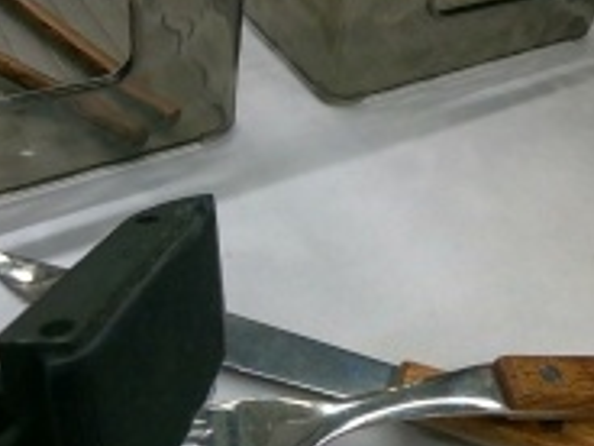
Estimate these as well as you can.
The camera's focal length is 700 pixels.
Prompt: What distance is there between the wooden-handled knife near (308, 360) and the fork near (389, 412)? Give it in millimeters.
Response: 26 mm

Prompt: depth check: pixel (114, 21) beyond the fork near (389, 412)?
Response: yes

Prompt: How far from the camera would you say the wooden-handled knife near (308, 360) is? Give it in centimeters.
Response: 17 cm

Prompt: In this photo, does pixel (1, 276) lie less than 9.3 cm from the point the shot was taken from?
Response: no

